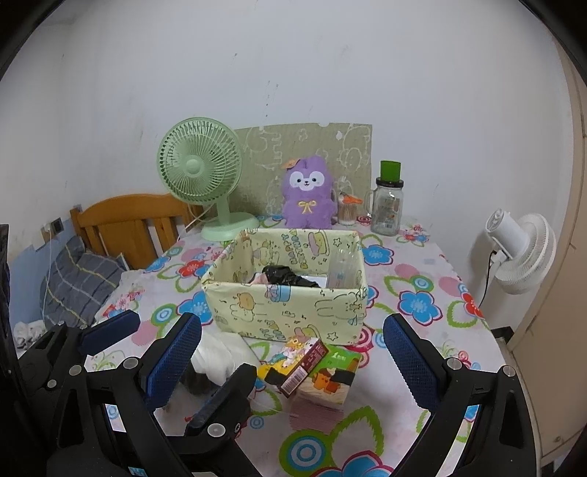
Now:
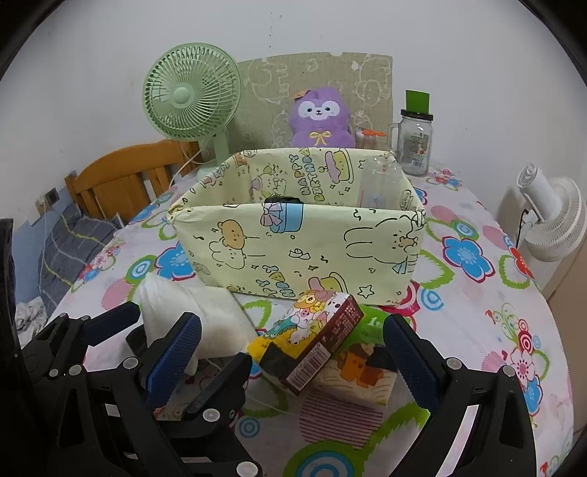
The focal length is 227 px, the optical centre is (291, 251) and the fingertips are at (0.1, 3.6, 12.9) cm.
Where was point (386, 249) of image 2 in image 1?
[341, 311]
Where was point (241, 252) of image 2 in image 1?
[251, 312]
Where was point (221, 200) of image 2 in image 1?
[232, 269]
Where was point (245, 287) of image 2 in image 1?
[252, 333]
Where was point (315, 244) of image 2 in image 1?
[298, 308]
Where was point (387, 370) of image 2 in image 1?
[343, 383]
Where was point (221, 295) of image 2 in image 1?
[236, 338]
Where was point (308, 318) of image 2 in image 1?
[293, 352]
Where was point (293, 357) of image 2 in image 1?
[285, 374]
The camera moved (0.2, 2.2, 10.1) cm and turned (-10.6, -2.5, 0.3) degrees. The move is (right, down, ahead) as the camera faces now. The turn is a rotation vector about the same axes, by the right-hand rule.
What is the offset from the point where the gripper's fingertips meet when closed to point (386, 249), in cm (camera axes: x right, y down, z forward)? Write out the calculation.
Match in image 1: (341, 311)
Lens distortion: small
With the camera's turn undone = (341, 311) rotated by (10.6, 2.5, -0.3) degrees = (350, 268)
Disparity in x = 350 - 386 = -36 px
Pixels from centre = 350 - 291 = 59 px
Depth = (focal length * move right - pixels from centre * move ahead) / disparity = (227 * 0.2 - 59 * 10.1) / (-36) = (45.4 - 595.9) / (-36) = -550.5 / (-36) = 15.3 cm
Right of the camera ≈ 6.8 cm
Down from the camera ≈ -0.1 cm
Offset = (right, down, depth) - fingertips = (6.8, -0.1, 15.3) - (0.1, 3.6, 12.9) = (6.7, -3.7, 2.4) cm
Would the fingertips close on that exact spot? no
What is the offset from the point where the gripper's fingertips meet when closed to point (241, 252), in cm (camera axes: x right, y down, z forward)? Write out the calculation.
Match in image 1: (251, 312)
Lens distortion: small
With the camera's turn undone = (251, 312) rotated by (10.6, 2.5, -0.3) degrees = (262, 269)
Disparity in x = 262 - 241 = 21 px
Pixels from centre = 262 - 291 = -29 px
Depth = (focal length * move right - pixels from centre * move ahead) / disparity = (227 * 0.2 - (-29) * 10.1) / 21 = (45.4 - (-292.9)) / 21 = 338.3 / 21 = 16.1 cm
Right of the camera = (x - centre x) * depth / focal length = (241 - 291) * 16.1 / 227 = -3.5 cm
Down from the camera = (y - centre y) * depth / focal length = (252 - 251) * 16.1 / 227 = 0.1 cm
Offset = (right, down, depth) - fingertips = (-3.5, 0.1, 16.1) - (0.1, 3.6, 12.9) = (-3.6, -3.5, 3.2) cm
Would the fingertips close on that exact spot? no
